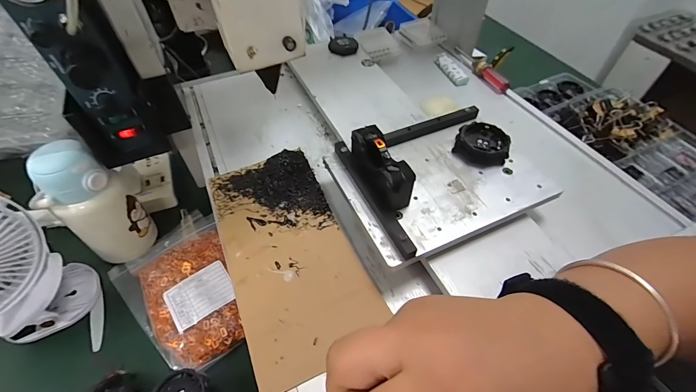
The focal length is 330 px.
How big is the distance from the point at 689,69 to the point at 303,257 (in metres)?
1.101

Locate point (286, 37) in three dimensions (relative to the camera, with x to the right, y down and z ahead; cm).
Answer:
(-4.5, -11.6, 24.3)

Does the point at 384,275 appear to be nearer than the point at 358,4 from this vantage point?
Yes

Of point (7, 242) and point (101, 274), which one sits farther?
point (101, 274)

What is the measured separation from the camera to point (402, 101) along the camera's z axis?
450 millimetres

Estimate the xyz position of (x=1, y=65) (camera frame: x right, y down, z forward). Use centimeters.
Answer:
(-44.6, -16.7, 42.7)

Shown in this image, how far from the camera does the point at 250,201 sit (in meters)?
0.364

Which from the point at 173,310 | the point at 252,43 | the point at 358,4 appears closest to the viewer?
the point at 252,43

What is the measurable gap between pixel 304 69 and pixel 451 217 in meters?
0.319

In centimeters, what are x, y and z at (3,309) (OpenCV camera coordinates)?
(-40.1, 13.2, 38.6)

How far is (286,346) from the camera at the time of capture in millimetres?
272

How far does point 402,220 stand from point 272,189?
0.484ft

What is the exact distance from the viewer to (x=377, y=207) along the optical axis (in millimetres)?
303

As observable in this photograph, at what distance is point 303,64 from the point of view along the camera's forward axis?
1.630 feet

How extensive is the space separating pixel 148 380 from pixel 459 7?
0.666 meters

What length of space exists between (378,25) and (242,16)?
0.686 metres

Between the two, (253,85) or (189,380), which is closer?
(189,380)

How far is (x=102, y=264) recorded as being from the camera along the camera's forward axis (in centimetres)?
48.0

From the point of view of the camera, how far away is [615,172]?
378 millimetres

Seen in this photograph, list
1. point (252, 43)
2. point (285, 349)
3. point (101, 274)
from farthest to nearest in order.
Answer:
1. point (101, 274)
2. point (285, 349)
3. point (252, 43)

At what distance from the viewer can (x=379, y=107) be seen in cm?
43.0

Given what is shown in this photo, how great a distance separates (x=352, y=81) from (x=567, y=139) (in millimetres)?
292

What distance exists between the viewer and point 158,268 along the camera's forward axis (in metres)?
0.448
